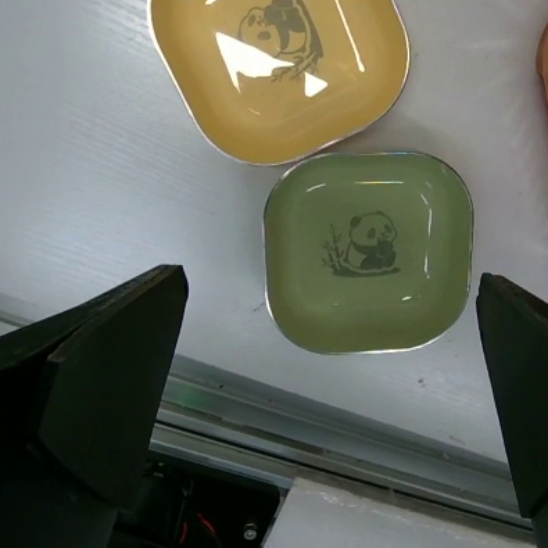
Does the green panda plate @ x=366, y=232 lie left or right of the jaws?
Right, as far as I can tell.
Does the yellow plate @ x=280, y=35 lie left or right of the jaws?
Left, as far as I can tell.
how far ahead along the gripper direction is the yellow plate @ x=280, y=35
Looks like 24.0 centimeters.
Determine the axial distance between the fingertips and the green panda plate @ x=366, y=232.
Approx. 16.6 centimeters.
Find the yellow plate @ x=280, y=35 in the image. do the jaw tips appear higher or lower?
The jaw tips are lower in the image.
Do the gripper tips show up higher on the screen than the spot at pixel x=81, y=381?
Yes.
